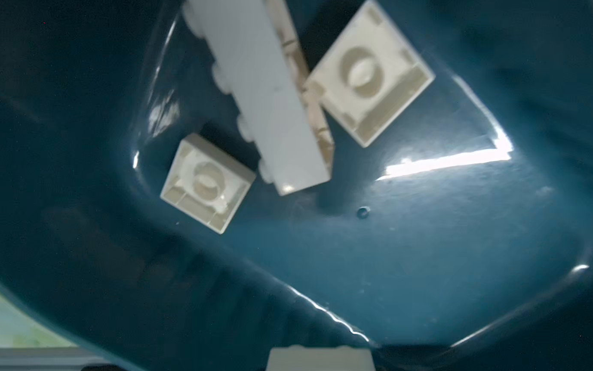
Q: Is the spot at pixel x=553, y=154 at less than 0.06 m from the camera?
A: No.
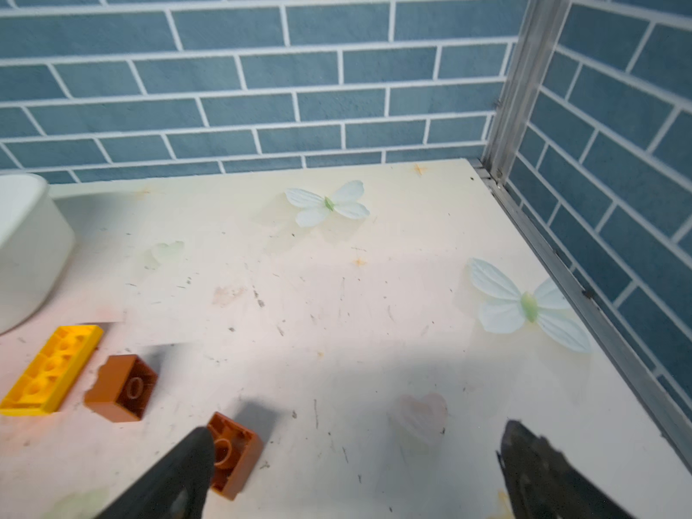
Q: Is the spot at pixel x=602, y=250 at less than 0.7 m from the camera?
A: Yes.
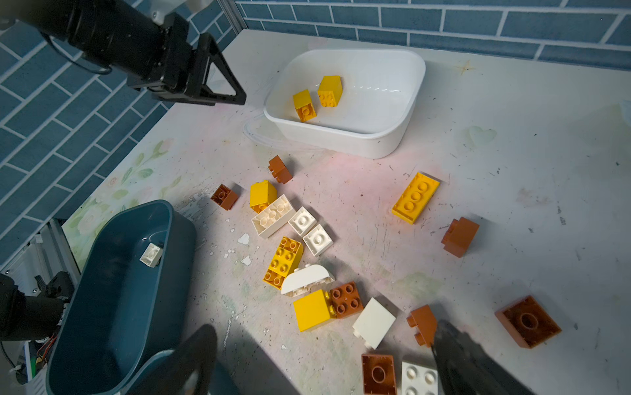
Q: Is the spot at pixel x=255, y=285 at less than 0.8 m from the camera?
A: Yes.
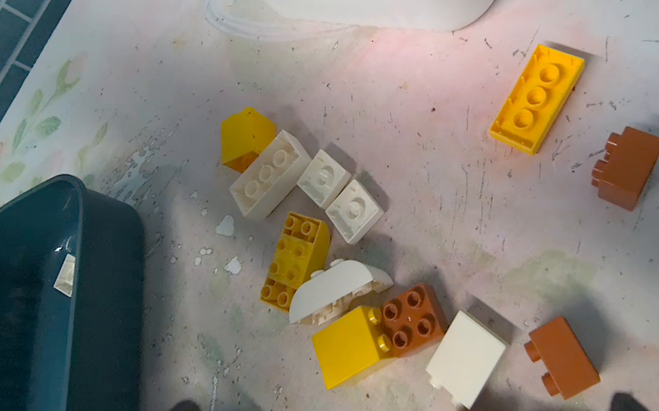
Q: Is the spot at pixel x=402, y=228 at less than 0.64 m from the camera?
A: Yes.
